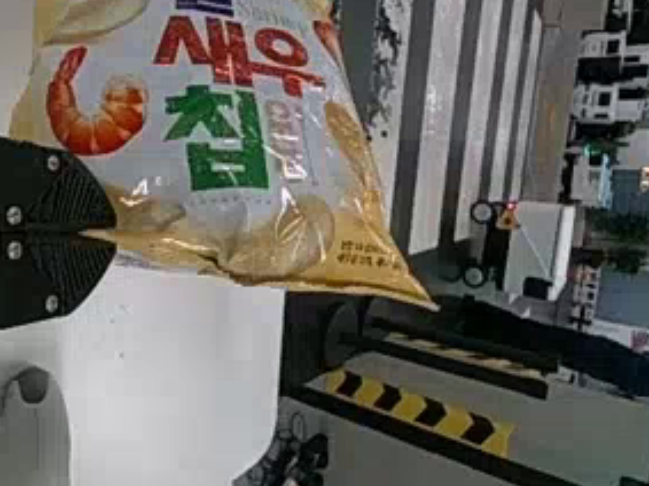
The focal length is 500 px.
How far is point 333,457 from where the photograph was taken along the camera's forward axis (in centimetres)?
239.1

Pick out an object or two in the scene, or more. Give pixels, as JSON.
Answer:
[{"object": "yellow snack bag", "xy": [200, 118]}]

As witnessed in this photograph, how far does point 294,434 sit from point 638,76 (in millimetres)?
8516

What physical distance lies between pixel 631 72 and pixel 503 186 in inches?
192.04

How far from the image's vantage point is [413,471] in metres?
2.210

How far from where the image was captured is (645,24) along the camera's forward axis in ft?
26.955

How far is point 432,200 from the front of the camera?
3333 mm

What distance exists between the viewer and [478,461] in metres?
1.278

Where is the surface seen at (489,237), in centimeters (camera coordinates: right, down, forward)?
(131.2, -5.1, 418.0)

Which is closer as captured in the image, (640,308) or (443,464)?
(443,464)

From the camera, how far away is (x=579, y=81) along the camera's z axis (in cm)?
815.1

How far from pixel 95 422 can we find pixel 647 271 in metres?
14.843

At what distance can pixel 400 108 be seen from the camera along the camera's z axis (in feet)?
8.676

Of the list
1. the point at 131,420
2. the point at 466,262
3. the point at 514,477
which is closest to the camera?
the point at 131,420

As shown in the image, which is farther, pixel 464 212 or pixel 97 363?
pixel 464 212

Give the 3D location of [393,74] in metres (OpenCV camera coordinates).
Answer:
(0.337, -0.848, 2.524)

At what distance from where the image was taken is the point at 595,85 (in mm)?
7847

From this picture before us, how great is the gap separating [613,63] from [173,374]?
905.2cm
